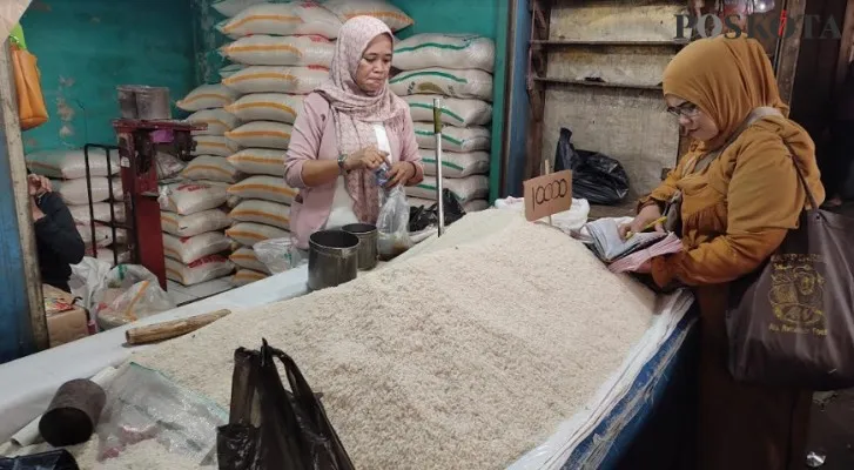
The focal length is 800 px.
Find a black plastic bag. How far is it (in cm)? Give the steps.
Position in the image: (591, 173)
Edges: (558, 145), (624, 199)
Apparent size = √((624 - 558)² + (199 - 145)²) = 85 px
True size ≈ 40.5 cm
Distance from the camera = focal length × true size / apparent size = 800 × 40.5 / 85 = 381.2 cm
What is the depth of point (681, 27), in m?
3.50
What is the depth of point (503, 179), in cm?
407.9
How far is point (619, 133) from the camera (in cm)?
384.4
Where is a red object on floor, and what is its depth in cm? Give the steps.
Position in the image: (147, 182)
Edges: (150, 121), (160, 284)
Apparent size = √((160 - 150)² + (284 - 121)²) = 163 px
True size ≈ 70.4 cm
Distance from the camera = focal length × true size / apparent size = 800 × 70.4 / 163 = 345.5 cm
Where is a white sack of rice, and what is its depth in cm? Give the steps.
Position in the image: (280, 51)
Edges: (220, 49), (334, 51)
Apparent size = √((334 - 220)² + (51 - 49)²) = 114 px
True size ≈ 56.8 cm
Distance from the camera = focal length × true size / apparent size = 800 × 56.8 / 114 = 398.6 cm
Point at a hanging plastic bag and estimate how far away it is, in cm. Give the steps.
Position in the image: (27, 86)
Edges: (18, 37), (34, 127)
Apparent size = √((34 - 18)² + (127 - 37)²) = 91 px
True size ≈ 34.8 cm
Distance from the camera = focal length × true size / apparent size = 800 × 34.8 / 91 = 305.9 cm
